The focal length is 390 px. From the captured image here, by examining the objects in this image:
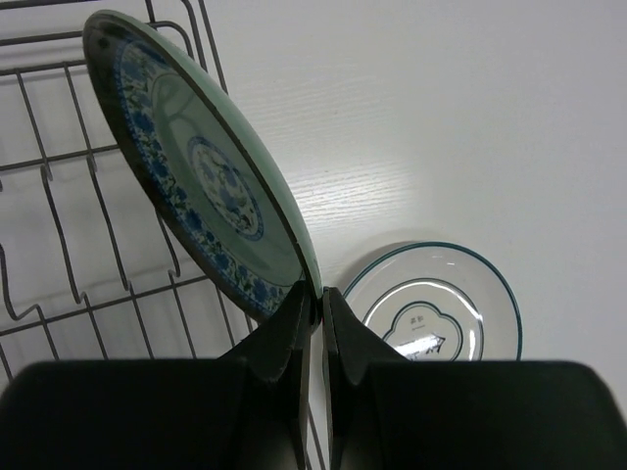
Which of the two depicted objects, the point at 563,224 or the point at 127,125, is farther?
the point at 563,224

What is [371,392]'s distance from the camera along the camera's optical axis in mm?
41

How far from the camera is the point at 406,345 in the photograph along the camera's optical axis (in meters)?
0.361

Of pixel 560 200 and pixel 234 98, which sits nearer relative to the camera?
pixel 234 98

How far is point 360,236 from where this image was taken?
345 mm

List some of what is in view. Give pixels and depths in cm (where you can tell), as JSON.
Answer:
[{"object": "rack wires", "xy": [147, 292]}, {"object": "blue-patterned plate", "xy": [196, 166], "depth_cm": 19.0}, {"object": "white plate", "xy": [432, 304], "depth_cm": 36.6}]

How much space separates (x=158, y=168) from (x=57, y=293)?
6.33 inches

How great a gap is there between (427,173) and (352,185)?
0.247 ft

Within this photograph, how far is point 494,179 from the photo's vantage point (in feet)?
1.238

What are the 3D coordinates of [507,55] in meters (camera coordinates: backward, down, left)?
(-0.375, -0.182, -0.184)

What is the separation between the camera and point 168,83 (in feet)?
0.527

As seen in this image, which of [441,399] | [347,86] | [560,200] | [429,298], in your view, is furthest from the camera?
[560,200]

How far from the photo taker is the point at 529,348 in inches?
15.65

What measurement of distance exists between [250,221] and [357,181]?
176 millimetres

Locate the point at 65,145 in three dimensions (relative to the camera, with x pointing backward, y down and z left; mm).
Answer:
(-284, -70, 190)

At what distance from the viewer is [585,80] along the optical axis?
0.400 m

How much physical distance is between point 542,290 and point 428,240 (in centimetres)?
14.3

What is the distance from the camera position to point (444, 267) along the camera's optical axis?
1.204 feet
